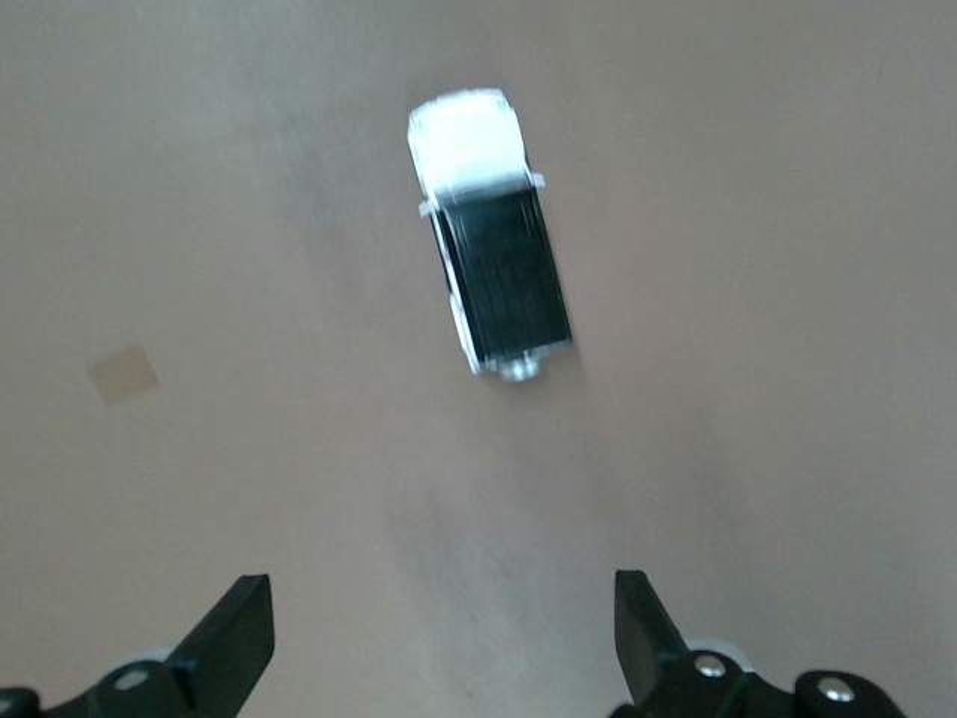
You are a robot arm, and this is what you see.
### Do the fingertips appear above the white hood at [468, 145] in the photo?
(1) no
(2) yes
1

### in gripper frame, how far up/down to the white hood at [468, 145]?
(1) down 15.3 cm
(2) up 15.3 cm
2

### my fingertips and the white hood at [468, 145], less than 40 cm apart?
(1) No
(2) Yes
2

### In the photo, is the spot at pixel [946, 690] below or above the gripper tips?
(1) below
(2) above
1

